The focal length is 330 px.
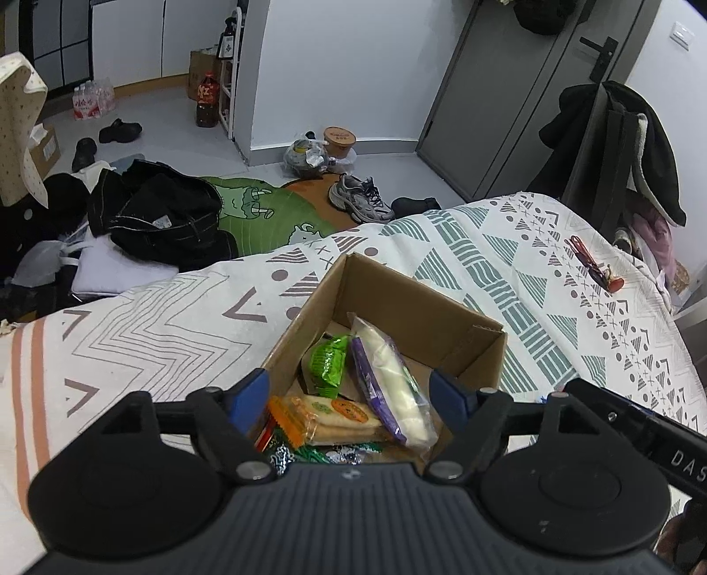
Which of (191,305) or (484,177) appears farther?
(484,177)

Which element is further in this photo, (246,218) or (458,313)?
(246,218)

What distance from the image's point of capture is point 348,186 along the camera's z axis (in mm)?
1151

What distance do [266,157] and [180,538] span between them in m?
1.417

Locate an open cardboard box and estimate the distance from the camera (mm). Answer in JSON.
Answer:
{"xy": [424, 318], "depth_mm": 290}

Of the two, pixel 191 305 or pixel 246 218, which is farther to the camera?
pixel 246 218

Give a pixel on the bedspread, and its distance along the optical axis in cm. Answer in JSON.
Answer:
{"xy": [508, 266], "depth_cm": 47.7}

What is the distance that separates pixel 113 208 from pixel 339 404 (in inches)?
34.21

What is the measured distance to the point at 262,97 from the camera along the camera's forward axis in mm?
1058

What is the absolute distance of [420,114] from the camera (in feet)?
4.913

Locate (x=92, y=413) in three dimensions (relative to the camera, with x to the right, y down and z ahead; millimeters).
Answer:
(-237, 109, 217)

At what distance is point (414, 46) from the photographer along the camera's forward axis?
1.135 meters

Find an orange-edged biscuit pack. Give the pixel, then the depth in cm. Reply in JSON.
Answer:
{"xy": [326, 418], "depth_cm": 22.0}

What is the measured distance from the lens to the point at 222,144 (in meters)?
1.324

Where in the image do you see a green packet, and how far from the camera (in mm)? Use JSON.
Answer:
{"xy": [328, 363], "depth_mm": 282}

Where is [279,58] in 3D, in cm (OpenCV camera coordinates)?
(-26.0, -85.9, 95.1)

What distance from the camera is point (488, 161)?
4.417ft

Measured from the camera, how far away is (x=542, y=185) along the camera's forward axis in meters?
0.849

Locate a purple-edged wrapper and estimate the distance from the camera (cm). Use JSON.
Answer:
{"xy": [393, 385], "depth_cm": 26.8}

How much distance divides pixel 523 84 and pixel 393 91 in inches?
23.50

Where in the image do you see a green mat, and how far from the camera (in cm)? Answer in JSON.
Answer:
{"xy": [265, 216], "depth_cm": 108.9}

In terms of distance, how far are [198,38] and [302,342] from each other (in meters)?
2.345

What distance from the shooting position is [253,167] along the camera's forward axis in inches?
49.63
